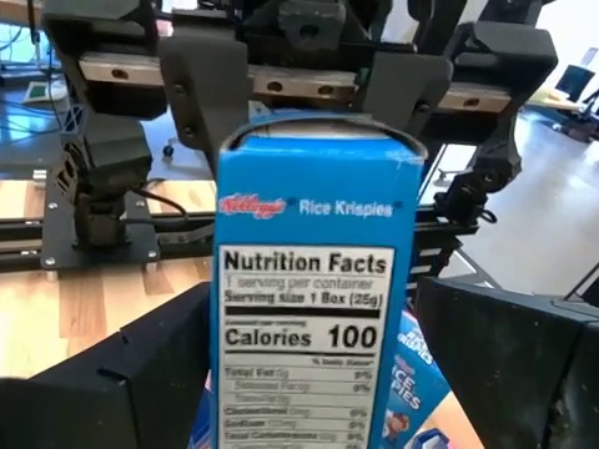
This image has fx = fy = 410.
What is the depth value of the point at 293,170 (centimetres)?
7.2cm

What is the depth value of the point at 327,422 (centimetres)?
9.2cm

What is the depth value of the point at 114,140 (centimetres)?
40.0cm

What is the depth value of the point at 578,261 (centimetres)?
294.2cm

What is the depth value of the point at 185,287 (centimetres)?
48.7cm

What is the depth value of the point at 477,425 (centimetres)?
8.3cm

